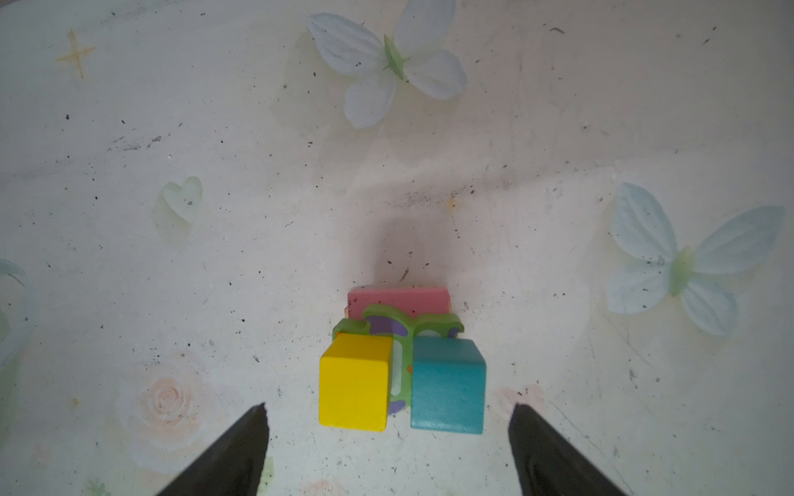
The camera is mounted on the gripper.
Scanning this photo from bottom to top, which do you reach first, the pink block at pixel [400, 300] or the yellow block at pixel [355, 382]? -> the yellow block
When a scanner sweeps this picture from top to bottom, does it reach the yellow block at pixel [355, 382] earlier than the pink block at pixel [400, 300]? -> no
